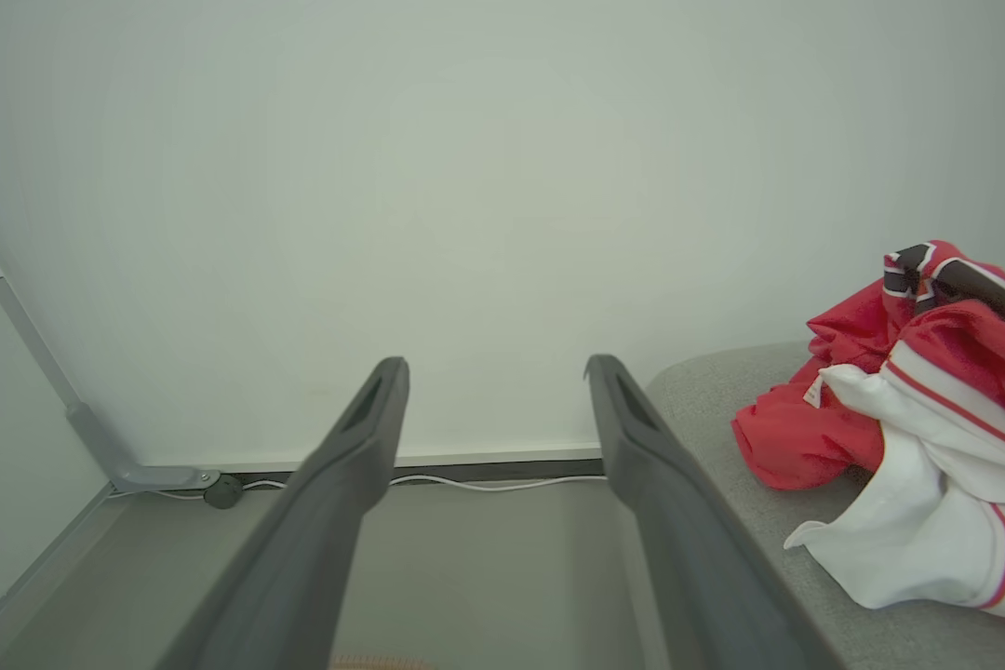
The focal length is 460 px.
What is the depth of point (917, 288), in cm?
25.1
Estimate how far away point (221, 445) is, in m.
0.763
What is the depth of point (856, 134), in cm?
47.8
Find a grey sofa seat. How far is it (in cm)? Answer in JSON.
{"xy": [935, 636], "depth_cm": 20.3}
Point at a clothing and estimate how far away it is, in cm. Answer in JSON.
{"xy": [940, 373], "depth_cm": 21.2}
